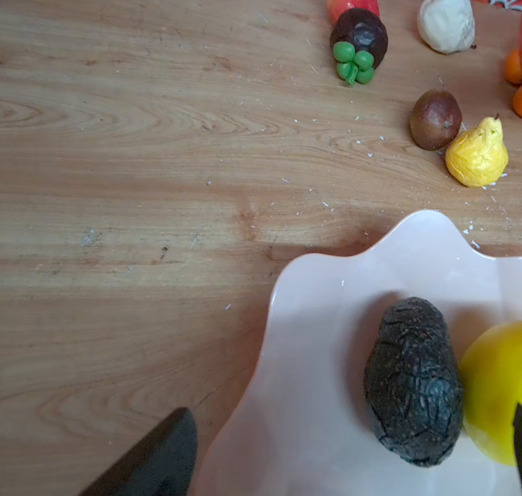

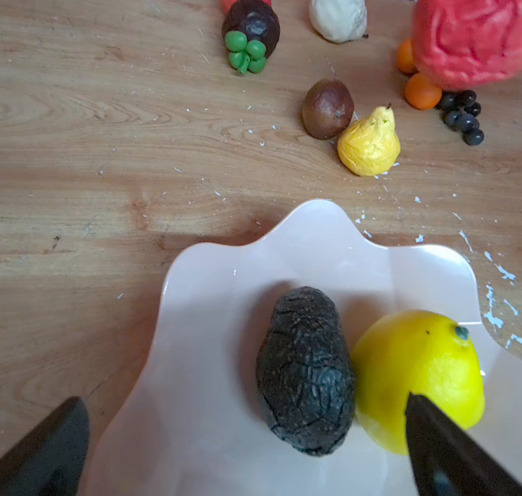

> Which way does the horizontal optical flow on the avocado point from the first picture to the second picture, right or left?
left
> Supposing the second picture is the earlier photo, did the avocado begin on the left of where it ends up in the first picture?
yes
